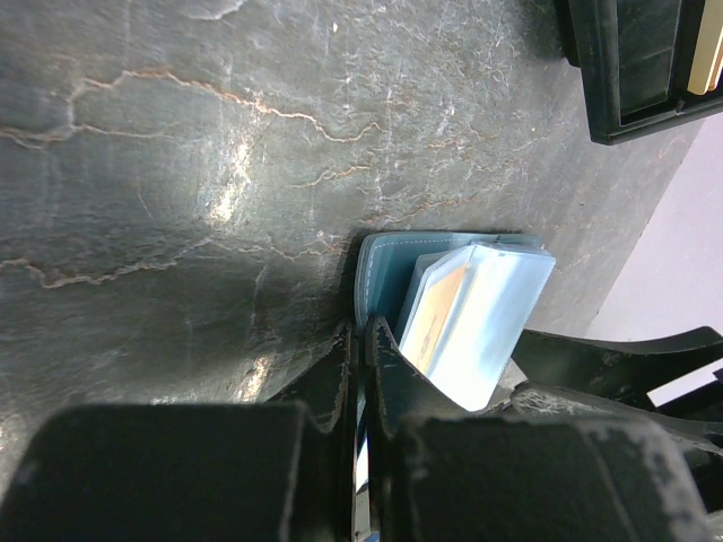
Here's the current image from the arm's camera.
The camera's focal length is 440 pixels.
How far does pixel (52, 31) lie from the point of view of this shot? approx. 61 mm
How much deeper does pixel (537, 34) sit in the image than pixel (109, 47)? approx. 93 mm
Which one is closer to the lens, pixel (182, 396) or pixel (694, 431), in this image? pixel (182, 396)
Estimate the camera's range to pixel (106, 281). approx. 82 mm
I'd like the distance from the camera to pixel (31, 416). approx. 83 mm
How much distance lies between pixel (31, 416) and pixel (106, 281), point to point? approx. 30 mm
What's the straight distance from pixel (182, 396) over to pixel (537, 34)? approx. 167 mm
